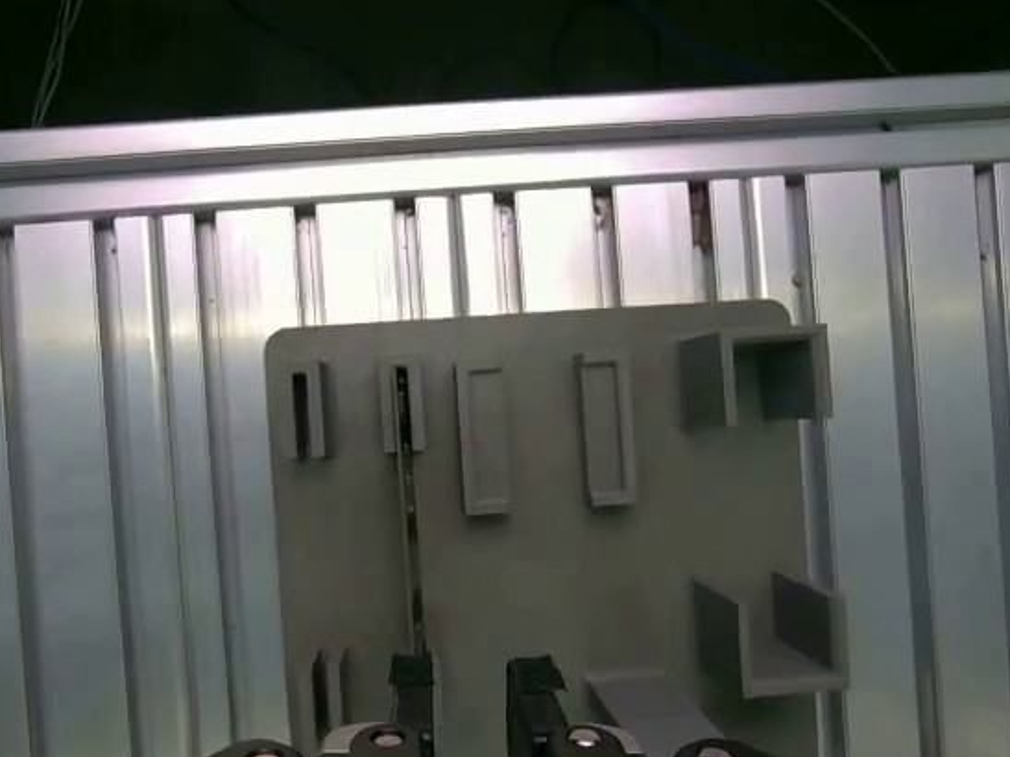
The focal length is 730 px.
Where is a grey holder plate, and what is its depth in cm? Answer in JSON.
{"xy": [573, 497], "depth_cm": 28.3}
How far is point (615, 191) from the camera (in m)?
0.29
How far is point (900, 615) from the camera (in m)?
0.29
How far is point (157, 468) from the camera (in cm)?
28.9
